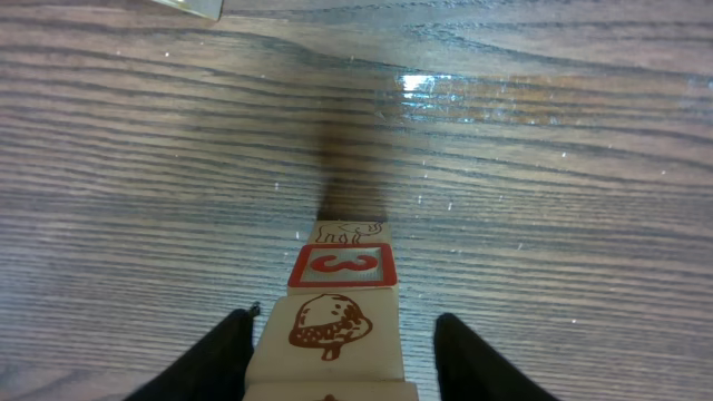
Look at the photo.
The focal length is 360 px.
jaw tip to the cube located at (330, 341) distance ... 0.02 m.
